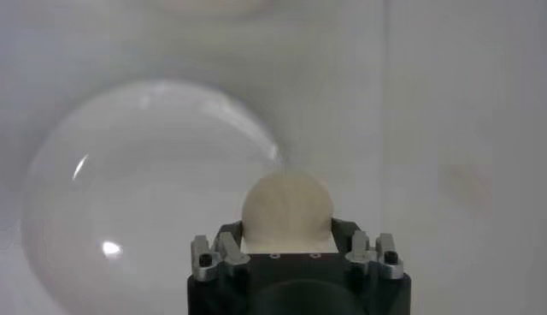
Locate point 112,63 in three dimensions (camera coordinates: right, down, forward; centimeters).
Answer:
(-20.7, -12.5, 35.4)

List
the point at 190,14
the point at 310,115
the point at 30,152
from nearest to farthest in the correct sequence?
the point at 30,152, the point at 190,14, the point at 310,115

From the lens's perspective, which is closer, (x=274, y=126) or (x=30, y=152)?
(x=30, y=152)

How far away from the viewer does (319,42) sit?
45.9 centimetres

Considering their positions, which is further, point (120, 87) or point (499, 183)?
point (499, 183)

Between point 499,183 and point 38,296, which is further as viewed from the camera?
point 499,183

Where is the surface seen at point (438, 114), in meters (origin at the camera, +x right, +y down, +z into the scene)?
(0.271, -0.081, 0.466)

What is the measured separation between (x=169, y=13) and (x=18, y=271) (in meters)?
0.37

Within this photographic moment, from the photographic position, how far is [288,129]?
1.449 feet

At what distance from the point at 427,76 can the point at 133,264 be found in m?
0.52

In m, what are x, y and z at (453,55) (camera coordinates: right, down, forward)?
(0.299, -0.181, 0.469)

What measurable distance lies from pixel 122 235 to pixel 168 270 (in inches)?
2.97

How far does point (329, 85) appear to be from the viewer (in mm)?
466

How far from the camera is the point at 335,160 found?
1.544 ft

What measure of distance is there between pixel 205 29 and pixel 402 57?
1.039 ft

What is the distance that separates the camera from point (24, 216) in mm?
312

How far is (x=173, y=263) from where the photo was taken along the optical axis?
0.38 m

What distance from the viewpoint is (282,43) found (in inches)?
17.19

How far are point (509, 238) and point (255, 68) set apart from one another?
21.12 inches

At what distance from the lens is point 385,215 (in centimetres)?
46.5

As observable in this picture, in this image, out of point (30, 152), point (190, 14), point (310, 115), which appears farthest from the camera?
point (310, 115)

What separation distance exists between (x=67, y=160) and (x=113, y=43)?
156 millimetres

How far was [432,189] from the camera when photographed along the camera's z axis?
0.47 metres
